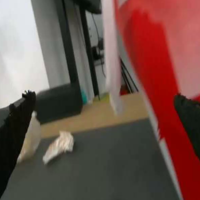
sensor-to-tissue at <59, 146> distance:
44.3 cm.
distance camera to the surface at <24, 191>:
34.7 cm.
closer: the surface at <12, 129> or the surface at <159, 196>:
The surface at <12, 129>.
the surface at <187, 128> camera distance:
11.0 cm.
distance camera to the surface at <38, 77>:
83.7 cm.
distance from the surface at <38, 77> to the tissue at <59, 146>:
48.1 cm.
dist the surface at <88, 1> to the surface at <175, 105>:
115.2 cm.
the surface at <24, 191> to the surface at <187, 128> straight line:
35.2 cm.
